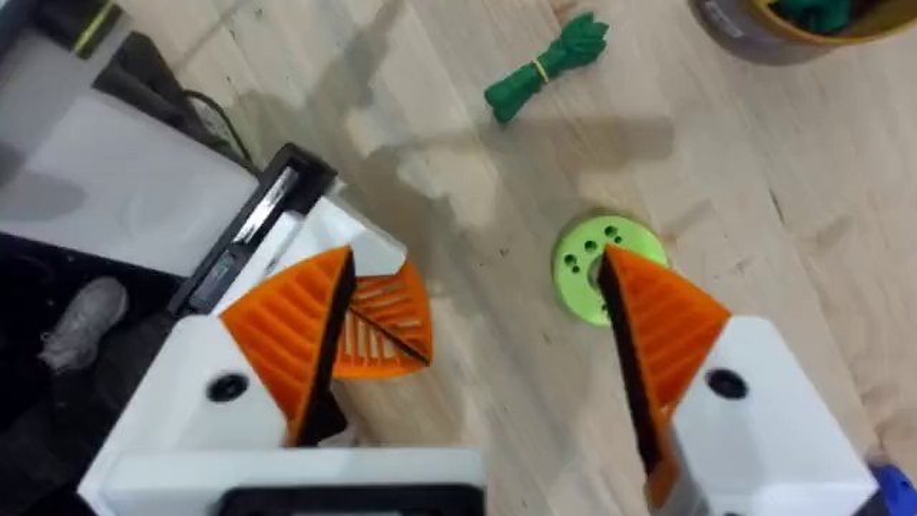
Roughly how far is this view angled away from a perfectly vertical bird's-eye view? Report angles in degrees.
roughly 14°
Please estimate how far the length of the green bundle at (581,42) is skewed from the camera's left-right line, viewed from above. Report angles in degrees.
roughly 39°
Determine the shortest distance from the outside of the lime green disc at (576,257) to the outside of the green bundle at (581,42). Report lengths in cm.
roughly 9.7cm
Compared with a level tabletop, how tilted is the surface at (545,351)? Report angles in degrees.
roughly 0°
